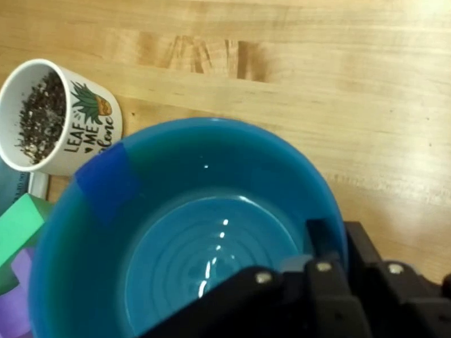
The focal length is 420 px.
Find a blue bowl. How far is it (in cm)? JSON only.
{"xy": [227, 199], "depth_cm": 20.1}
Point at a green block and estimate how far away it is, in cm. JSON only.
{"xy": [13, 233], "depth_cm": 31.1}
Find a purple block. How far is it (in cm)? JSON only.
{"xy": [0, 315], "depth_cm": 30.7}
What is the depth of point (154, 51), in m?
0.330
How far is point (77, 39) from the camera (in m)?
0.369
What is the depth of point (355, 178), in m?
0.255
